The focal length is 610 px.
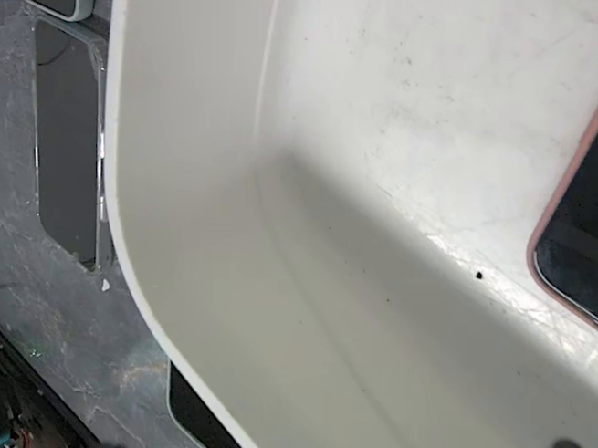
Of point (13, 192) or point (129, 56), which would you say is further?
point (13, 192)

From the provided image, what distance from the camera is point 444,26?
212 mm

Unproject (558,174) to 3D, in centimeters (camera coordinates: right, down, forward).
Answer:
(8.8, -1.6, 20.3)

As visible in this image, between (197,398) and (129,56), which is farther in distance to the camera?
(197,398)

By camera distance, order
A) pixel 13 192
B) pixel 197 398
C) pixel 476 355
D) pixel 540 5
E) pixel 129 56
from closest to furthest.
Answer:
pixel 540 5, pixel 129 56, pixel 476 355, pixel 197 398, pixel 13 192

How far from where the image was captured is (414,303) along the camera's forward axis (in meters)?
0.256

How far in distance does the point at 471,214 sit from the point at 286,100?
0.306ft

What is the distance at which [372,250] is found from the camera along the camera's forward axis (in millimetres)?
265

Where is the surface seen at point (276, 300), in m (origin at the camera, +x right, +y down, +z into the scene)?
(-0.009, 0.028, 0.267)

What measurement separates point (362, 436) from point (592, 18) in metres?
0.155

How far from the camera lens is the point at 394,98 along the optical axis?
0.771 ft

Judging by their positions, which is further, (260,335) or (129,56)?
(260,335)

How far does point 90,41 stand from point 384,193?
0.197 meters

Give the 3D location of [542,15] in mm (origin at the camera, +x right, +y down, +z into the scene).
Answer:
(80, -64, 188)

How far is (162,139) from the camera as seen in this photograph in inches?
9.49

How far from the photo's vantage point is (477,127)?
8.51 inches

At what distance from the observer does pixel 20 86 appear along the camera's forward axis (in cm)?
42.8

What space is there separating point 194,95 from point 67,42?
6.43 inches

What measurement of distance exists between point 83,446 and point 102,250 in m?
0.189

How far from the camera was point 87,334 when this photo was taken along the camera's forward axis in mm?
468

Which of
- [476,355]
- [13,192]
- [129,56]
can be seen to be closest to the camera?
[129,56]

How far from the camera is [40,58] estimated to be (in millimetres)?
388
